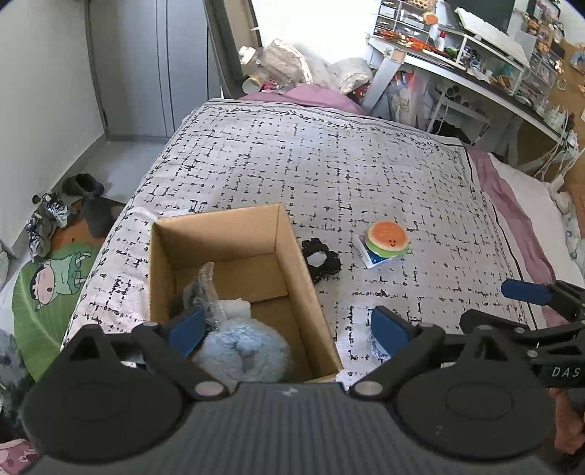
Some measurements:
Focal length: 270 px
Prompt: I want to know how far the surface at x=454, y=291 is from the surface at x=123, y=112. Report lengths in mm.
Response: It comes to 1684 millimeters.

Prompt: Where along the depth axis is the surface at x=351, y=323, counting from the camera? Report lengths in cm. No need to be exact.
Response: The depth is 33 centimeters.

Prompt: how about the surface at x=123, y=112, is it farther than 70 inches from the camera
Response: no

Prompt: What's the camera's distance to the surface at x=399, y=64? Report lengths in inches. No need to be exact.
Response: About 24 inches.

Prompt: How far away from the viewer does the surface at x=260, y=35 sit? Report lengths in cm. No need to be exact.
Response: The depth is 92 centimeters.

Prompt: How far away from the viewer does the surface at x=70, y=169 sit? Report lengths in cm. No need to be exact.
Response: Its depth is about 105 centimeters.

